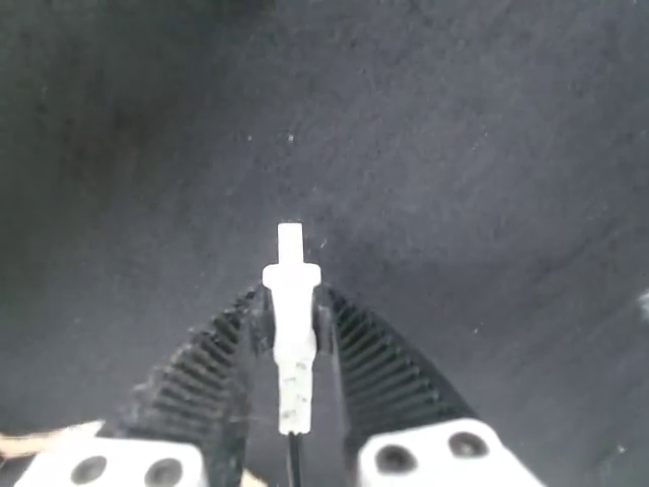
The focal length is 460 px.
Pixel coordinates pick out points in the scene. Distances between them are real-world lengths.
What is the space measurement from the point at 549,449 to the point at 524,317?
64 mm

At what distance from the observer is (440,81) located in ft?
0.414

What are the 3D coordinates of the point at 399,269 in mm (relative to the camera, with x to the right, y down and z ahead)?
(26, 10, 148)

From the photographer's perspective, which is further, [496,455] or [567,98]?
[567,98]

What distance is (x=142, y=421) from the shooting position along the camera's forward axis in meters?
0.081

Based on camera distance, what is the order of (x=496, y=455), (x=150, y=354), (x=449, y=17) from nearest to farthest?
(x=496, y=455) → (x=449, y=17) → (x=150, y=354)

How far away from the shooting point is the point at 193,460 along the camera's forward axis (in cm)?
7.2

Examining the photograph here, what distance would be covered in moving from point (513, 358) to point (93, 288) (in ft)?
0.472

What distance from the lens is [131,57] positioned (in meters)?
0.124

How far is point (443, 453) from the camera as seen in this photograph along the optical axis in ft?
0.243

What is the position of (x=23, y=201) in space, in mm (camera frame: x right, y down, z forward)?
(-89, -11, 139)

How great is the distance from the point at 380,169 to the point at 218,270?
0.199 feet

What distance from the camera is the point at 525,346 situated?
160 millimetres

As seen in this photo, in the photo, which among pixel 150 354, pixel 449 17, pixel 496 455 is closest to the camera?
pixel 496 455

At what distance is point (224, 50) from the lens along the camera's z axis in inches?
4.85

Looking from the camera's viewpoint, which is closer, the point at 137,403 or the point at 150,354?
the point at 137,403

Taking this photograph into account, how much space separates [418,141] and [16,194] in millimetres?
120

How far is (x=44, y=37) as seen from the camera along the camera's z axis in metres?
0.122

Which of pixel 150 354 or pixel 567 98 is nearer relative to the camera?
pixel 567 98

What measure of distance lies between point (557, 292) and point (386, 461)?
0.103m

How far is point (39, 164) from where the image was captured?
5.32 inches

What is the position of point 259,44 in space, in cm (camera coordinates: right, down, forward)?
(-1.6, -5.1, 12.3)
